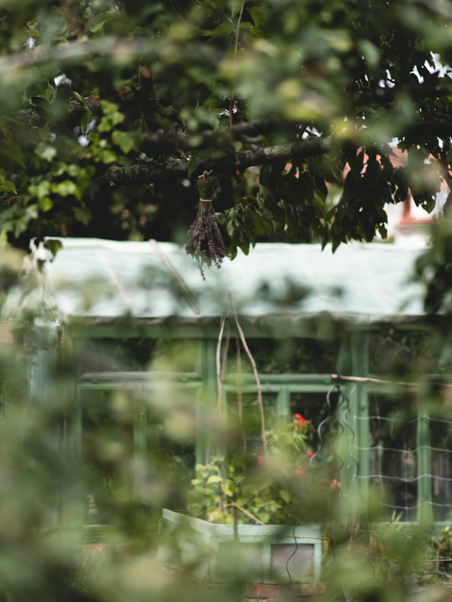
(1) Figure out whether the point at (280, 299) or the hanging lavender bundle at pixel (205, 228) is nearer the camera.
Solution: point at (280, 299)
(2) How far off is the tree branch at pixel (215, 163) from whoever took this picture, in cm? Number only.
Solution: 270.2
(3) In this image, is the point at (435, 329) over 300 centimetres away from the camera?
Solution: no
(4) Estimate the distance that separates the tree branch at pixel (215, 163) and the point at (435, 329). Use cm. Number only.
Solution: 113.1
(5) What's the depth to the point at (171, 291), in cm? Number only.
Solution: 184.5
